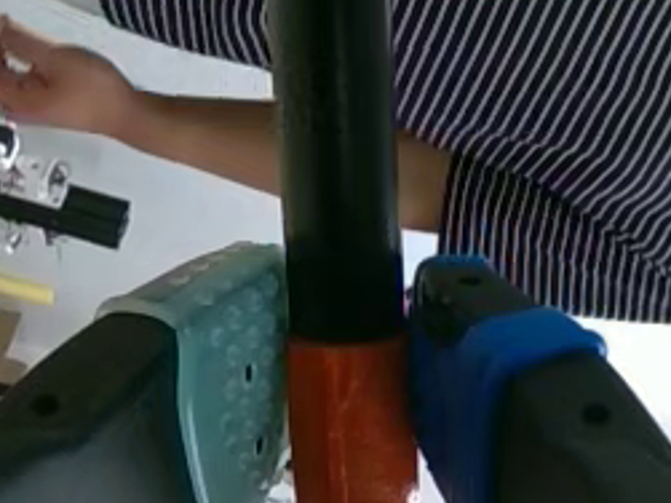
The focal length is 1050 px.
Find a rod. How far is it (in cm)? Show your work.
Location: (332, 22)
Opposite edges: (287, 264), (400, 258)
Size in pixels = sqrt((400 - 287)^2 + (264 - 258)^2) = 113 px
Real size: about 1.2 cm
Distance = focal length * real size / size in pixels = 1050 * 1.2 / 113 = 11.2 cm
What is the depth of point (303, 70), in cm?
10.7
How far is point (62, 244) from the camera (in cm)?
196.9
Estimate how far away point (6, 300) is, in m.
2.153
